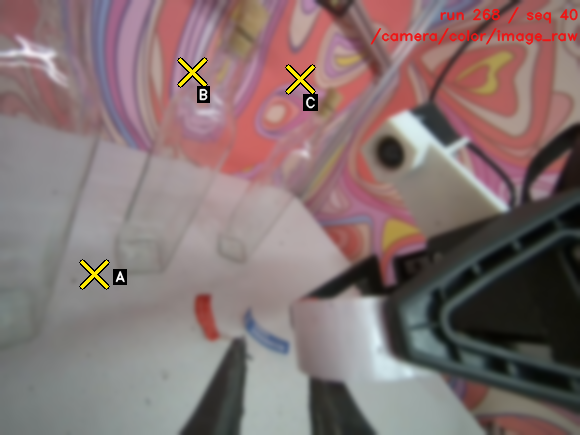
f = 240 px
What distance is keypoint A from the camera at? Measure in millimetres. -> 245 mm from the camera.
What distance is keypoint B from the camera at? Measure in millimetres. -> 468 mm or so.
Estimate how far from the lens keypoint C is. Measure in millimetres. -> Somewhere near 622 mm.
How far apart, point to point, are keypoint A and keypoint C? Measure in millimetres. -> roughly 590 mm
